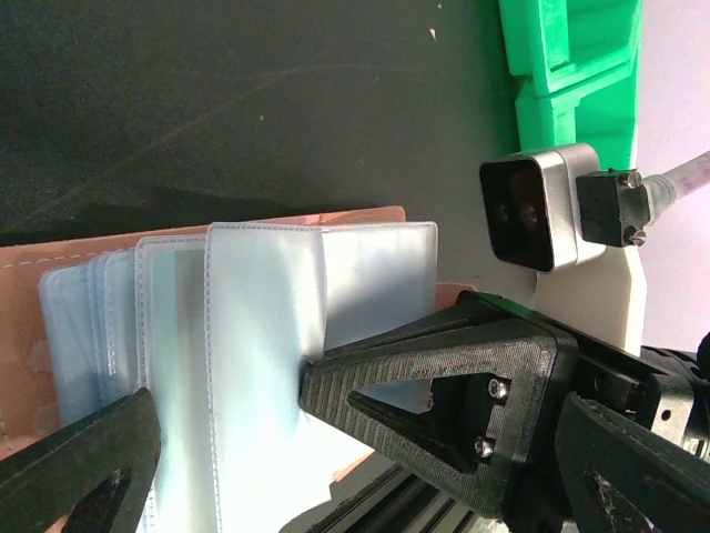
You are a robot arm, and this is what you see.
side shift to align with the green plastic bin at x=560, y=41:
13.3cm to the right
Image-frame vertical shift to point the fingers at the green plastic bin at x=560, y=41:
Up
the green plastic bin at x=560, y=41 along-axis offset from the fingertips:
25.7cm
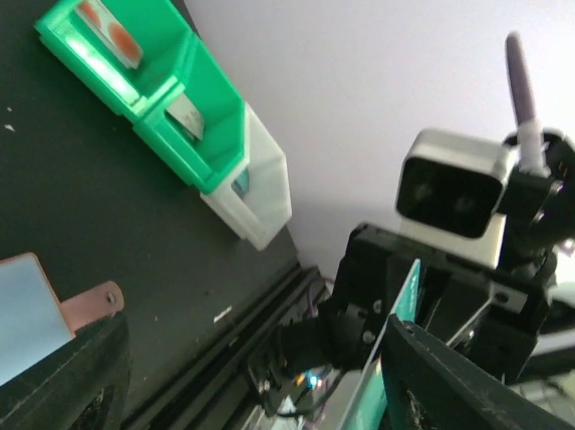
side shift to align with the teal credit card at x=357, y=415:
3.4cm to the right
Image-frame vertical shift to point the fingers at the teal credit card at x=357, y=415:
Down
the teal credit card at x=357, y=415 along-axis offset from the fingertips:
1.7cm
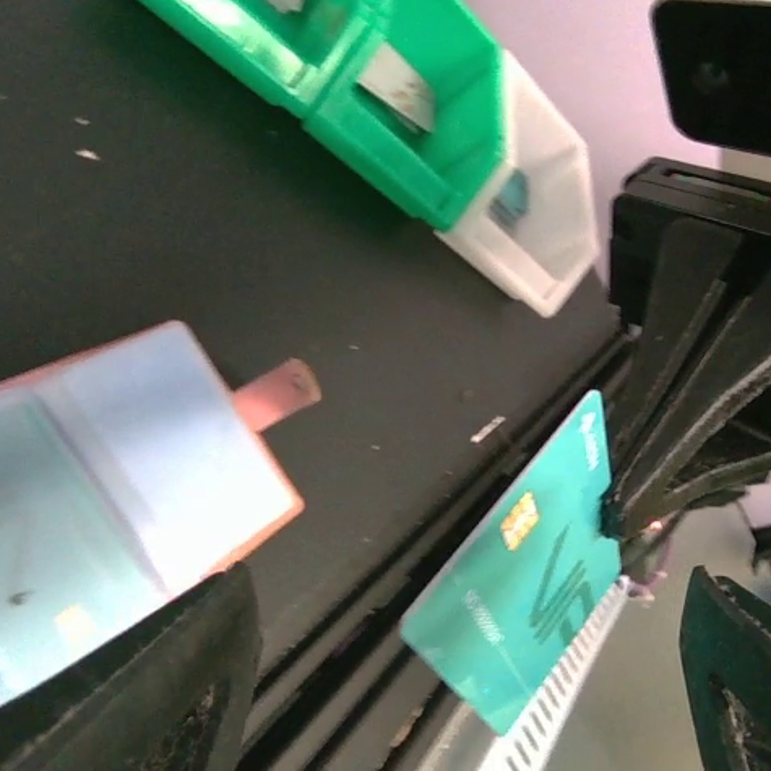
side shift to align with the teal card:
0.5cm to the right
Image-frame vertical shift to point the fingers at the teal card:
Down
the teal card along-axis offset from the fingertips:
2.1cm
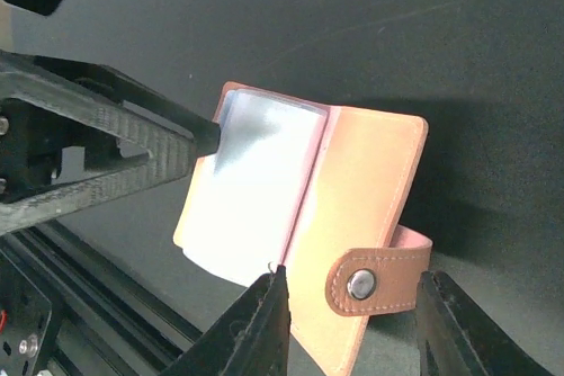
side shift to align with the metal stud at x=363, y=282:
0.4cm to the right
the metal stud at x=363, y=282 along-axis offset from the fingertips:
3.1cm
